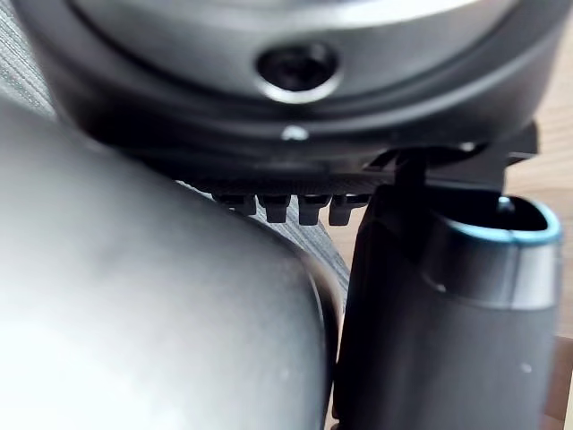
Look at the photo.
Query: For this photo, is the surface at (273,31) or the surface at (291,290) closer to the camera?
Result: The surface at (273,31).
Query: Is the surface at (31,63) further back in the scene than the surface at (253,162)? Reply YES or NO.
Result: YES.
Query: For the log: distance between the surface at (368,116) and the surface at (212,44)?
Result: About 3 cm.
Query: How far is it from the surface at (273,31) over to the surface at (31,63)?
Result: About 60 cm.
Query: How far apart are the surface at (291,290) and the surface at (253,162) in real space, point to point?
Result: About 3 cm.
